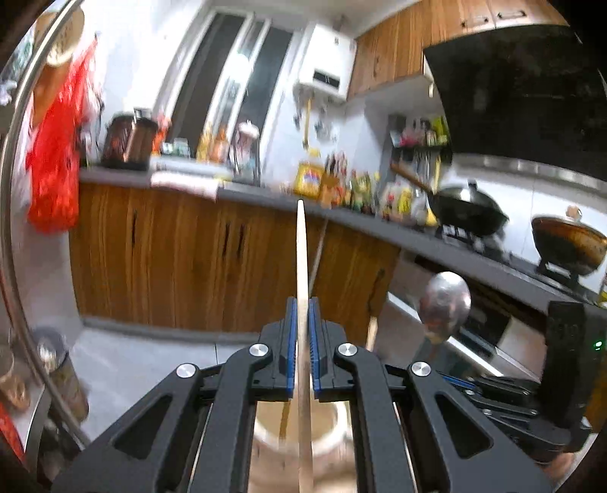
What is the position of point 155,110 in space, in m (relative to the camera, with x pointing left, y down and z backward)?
(0.900, -0.860, -1.051)

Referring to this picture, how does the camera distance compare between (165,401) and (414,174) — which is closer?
(165,401)

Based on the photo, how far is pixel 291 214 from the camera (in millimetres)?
1008

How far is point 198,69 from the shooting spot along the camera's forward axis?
1.176m

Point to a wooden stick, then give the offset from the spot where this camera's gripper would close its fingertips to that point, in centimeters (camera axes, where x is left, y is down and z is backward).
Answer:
(302,266), offset (-0.1, -2.4, -1.3)

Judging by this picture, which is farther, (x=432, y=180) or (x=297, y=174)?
(x=297, y=174)

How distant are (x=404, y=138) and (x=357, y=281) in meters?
0.962

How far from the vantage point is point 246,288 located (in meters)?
1.031

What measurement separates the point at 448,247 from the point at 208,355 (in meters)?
1.093

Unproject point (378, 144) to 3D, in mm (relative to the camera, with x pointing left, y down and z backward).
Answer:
(-522, -702, -1391)

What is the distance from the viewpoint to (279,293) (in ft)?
3.617

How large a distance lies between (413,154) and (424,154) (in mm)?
97

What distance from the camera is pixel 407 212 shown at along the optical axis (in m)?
1.251

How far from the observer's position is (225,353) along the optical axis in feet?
3.446

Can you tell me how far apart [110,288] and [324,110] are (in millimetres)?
1662

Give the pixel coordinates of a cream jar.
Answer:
(292,425)

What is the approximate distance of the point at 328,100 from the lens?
55.26 inches

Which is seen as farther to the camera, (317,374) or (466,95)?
(466,95)

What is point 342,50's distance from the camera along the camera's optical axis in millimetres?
1199
